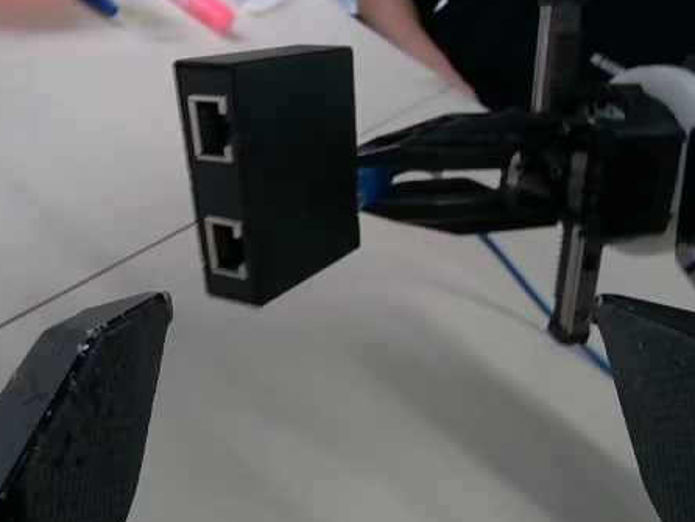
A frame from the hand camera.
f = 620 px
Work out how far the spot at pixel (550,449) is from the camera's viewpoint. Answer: About 28.6cm from the camera.
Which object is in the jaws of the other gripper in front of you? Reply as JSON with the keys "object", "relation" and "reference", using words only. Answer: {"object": "black box", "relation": "in", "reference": "jaws of the other gripper"}
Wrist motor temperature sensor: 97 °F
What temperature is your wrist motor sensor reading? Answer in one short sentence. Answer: My wrist motor sensor reads 97 °F.
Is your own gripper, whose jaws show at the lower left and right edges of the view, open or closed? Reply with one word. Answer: Open
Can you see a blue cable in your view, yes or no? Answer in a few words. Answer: Yes, a blue cable is visible.
